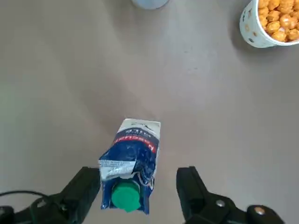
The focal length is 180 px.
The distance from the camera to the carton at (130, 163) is 0.18 meters.
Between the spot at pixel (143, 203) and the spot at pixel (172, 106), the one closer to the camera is the spot at pixel (143, 203).
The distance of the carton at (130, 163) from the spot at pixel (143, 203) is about 0.05 meters.
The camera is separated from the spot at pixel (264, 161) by 0.39 meters.
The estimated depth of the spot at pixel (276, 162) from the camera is 0.39 meters.
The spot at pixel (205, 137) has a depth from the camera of 0.38 meters.
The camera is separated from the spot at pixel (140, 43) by 0.35 meters.
